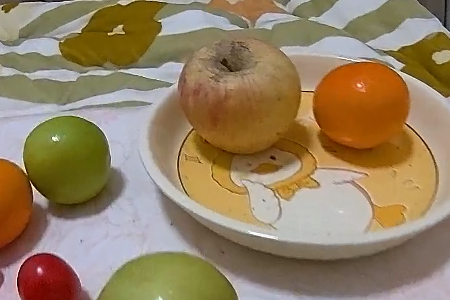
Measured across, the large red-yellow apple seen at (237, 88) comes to 7.0 cm.
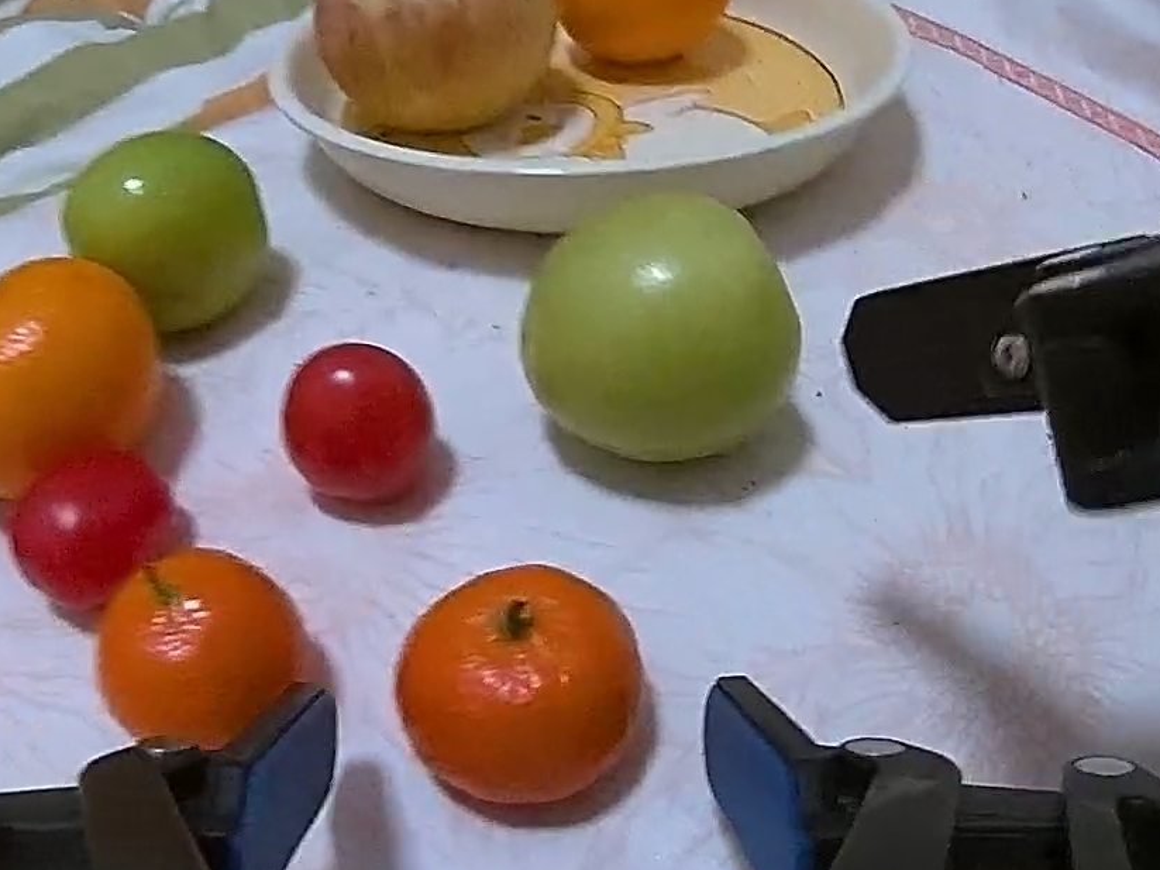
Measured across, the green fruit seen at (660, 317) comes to 5.3 cm.
